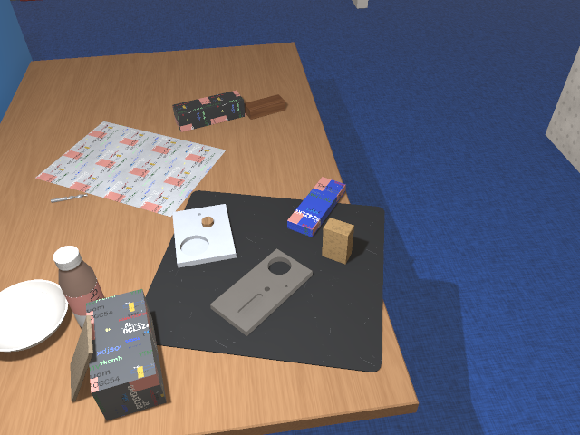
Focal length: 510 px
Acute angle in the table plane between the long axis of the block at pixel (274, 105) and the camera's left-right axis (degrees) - 27 degrees
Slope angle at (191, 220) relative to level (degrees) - 0 degrees
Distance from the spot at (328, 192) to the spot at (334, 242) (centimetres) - 14.4 cm
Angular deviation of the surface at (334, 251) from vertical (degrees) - 0 degrees
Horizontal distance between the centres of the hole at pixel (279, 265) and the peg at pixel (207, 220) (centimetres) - 15.4 cm
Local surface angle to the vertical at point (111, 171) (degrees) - 90 degrees
